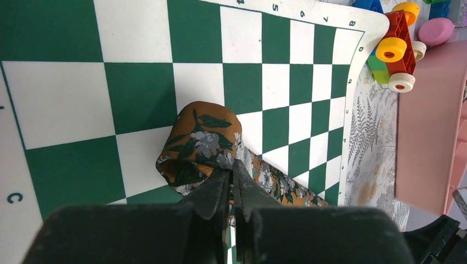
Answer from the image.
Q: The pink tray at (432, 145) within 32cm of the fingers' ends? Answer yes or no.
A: No
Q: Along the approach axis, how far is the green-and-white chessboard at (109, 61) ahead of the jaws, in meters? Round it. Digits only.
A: 0.02
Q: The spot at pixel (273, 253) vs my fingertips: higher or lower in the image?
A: Lower
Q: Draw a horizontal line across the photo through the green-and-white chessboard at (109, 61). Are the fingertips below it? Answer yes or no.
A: Yes
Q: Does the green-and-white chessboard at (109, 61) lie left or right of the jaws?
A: left
